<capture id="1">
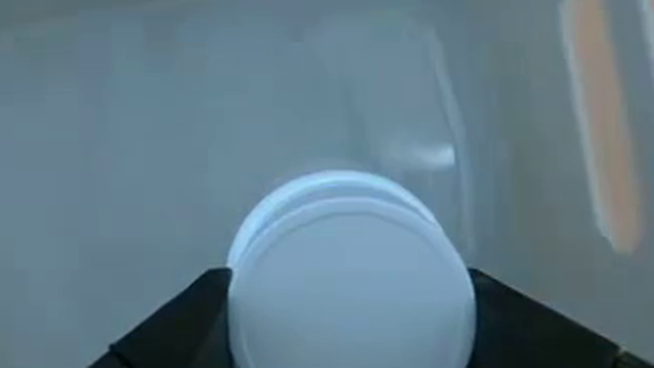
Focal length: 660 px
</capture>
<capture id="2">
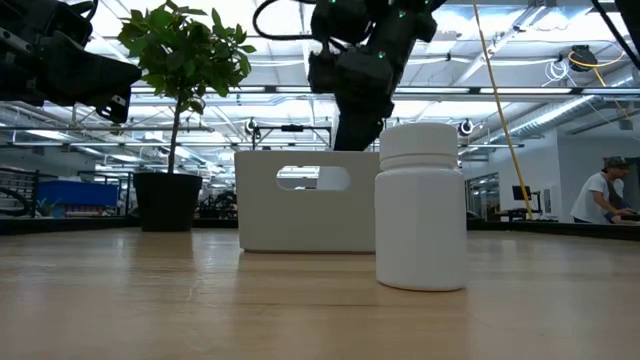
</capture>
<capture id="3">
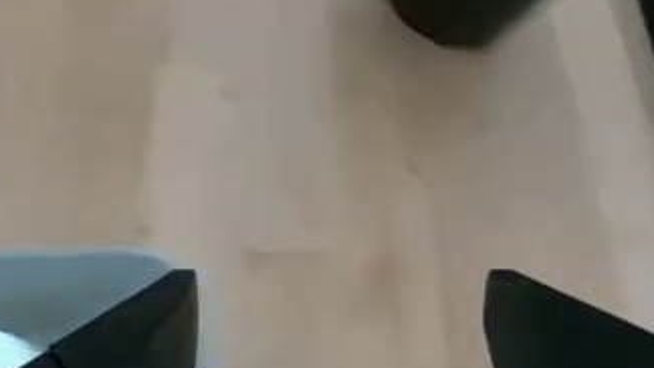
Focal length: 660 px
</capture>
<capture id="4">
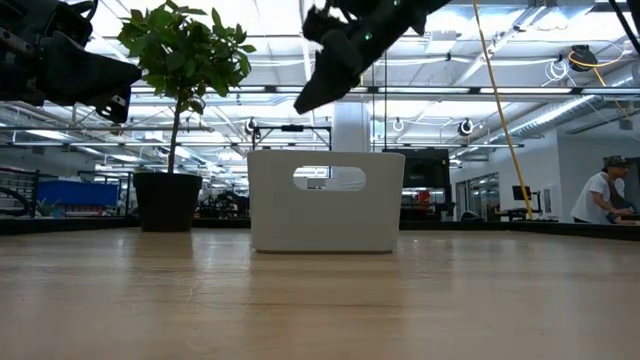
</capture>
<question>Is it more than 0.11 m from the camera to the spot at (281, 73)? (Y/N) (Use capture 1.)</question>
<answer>Y</answer>
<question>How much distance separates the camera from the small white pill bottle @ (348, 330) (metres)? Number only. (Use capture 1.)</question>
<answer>0.094</answer>
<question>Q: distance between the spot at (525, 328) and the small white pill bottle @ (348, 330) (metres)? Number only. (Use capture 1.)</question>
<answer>0.024</answer>
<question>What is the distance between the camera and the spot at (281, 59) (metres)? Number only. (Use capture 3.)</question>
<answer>0.355</answer>
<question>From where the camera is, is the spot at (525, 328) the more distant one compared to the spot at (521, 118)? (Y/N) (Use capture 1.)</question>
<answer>N</answer>
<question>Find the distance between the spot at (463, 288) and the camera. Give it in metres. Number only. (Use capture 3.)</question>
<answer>0.322</answer>
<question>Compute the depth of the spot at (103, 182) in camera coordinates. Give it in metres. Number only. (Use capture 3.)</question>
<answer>0.299</answer>
